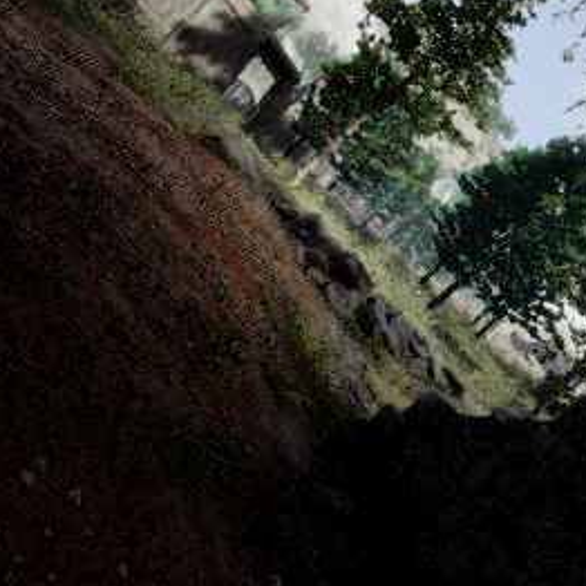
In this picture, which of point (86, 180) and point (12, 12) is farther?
point (12, 12)

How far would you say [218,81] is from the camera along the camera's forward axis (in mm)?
27361

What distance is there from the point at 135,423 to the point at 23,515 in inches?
49.1

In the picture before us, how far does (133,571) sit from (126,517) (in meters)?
0.28

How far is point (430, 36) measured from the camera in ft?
70.1

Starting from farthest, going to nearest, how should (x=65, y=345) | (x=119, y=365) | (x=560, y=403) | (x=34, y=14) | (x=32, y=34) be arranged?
1. (x=560, y=403)
2. (x=34, y=14)
3. (x=32, y=34)
4. (x=119, y=365)
5. (x=65, y=345)

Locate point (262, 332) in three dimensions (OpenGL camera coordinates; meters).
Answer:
(-0.31, -0.38, -7.98)

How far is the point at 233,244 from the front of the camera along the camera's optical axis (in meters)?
8.99

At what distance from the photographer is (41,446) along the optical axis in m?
3.76

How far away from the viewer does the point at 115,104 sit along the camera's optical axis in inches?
398

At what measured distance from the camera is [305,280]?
11.7 metres

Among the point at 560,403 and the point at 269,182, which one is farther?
the point at 560,403

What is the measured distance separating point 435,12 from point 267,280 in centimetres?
1814

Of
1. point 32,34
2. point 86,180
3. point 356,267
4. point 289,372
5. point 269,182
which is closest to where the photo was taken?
point 86,180

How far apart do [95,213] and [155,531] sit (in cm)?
303

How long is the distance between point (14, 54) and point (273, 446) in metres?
5.38

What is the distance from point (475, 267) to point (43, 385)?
2754 centimetres

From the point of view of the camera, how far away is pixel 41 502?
3.51 meters

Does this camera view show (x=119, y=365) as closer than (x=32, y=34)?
Yes

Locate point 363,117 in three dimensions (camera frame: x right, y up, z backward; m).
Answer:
(2.48, 6.18, -24.26)

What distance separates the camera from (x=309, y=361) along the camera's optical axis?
8918 mm

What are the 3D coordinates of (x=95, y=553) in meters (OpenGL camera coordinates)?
(-0.90, -1.18, -3.61)

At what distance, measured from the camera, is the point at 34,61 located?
865cm
